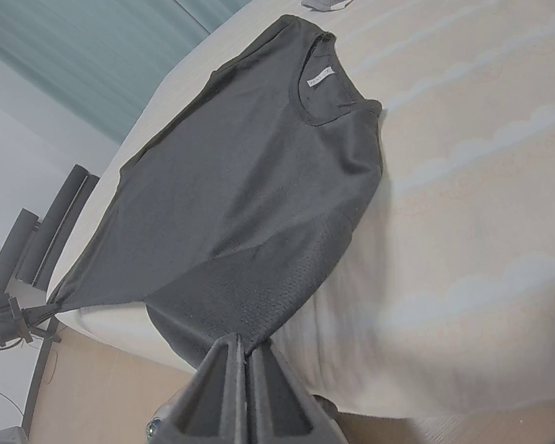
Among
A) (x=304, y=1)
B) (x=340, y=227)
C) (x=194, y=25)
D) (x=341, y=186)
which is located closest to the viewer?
(x=340, y=227)

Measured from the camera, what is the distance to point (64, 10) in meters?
1.072

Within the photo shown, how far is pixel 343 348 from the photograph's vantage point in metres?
0.133

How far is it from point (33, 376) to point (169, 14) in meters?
3.141

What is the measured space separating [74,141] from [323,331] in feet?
9.112

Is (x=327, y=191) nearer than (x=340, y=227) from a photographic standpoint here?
No

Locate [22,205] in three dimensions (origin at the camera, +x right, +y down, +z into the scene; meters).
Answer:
(-2.212, -0.110, 1.559)

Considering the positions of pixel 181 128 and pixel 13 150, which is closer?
pixel 181 128

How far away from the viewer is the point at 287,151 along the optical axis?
0.223 metres

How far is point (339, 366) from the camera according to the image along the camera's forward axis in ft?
0.431

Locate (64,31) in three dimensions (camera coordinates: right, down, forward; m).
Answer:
(-1.597, -1.474, 1.220)

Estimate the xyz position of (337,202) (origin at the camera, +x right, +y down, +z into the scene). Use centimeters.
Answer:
(3.7, -1.2, 15.7)

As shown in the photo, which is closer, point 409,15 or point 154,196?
point 409,15

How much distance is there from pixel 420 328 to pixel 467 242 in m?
0.049

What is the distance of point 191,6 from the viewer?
1.212 m

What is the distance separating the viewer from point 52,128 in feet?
5.637

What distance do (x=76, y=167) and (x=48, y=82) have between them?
890 millimetres

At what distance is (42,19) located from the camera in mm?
1073

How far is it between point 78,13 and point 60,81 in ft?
2.551

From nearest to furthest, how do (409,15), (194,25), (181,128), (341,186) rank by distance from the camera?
1. (341,186)
2. (409,15)
3. (181,128)
4. (194,25)

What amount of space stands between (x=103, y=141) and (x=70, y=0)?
141.9 centimetres

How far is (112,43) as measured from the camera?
1.385 metres

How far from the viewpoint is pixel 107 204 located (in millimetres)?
600
